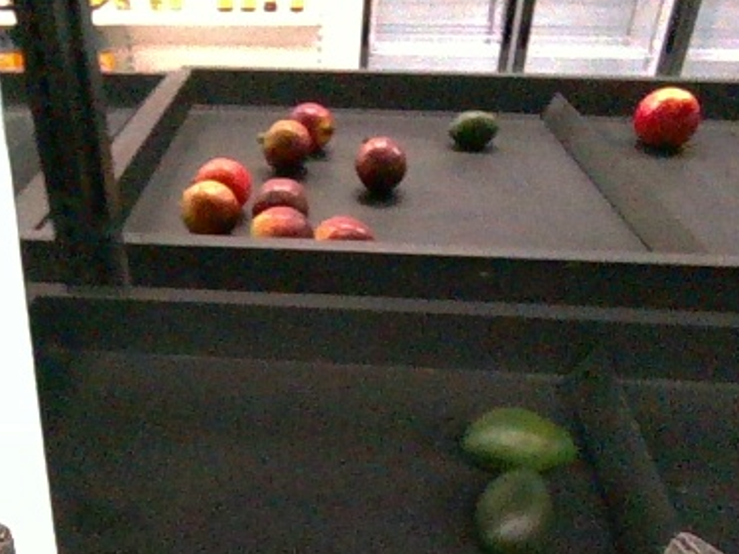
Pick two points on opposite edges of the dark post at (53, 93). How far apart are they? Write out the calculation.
Real size: about 7.1 cm
Opposite edges: (27, 98), (99, 85)
Size in the image = sqrt((99 - 27)^2 + (98 - 85)^2) = 73 px
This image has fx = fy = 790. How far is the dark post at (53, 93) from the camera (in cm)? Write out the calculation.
Depth = focal length * real size / size in the image = 790 * 7.1 / 73 = 76.8 cm
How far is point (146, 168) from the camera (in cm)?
116.5
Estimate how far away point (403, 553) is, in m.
0.61
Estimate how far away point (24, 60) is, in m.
0.75
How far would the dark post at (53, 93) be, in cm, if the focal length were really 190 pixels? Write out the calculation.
Depth = focal length * real size / size in the image = 190 * 7.1 / 73 = 18.5 cm
